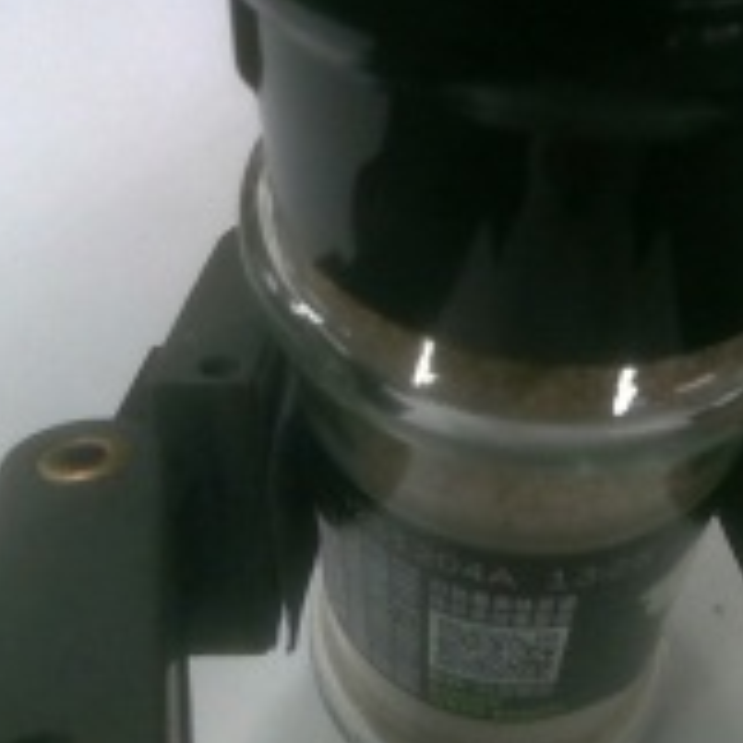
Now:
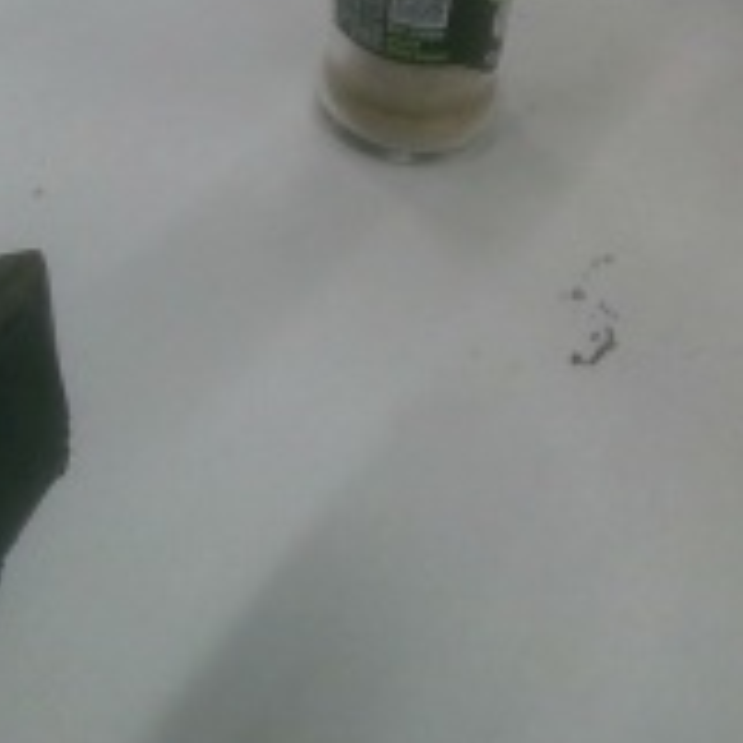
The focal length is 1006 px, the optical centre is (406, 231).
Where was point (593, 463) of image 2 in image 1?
out of view
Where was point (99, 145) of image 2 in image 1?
out of view
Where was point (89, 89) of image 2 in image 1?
out of view
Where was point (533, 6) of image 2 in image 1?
hidden
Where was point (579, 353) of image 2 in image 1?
out of view
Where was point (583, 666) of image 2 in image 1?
out of view
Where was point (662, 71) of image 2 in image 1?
out of view
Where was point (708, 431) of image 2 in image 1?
out of view
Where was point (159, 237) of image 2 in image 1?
out of view
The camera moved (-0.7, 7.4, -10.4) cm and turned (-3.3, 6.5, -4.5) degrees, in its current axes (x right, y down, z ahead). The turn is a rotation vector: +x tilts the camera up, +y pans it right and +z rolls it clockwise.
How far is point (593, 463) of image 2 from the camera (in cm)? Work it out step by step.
Match in image 1: out of view, so can't triangulate
Depth by eye: about 17.4 cm
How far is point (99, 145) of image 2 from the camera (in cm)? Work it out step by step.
Match in image 1: out of view, so can't triangulate
Depth by eye: about 21.3 cm
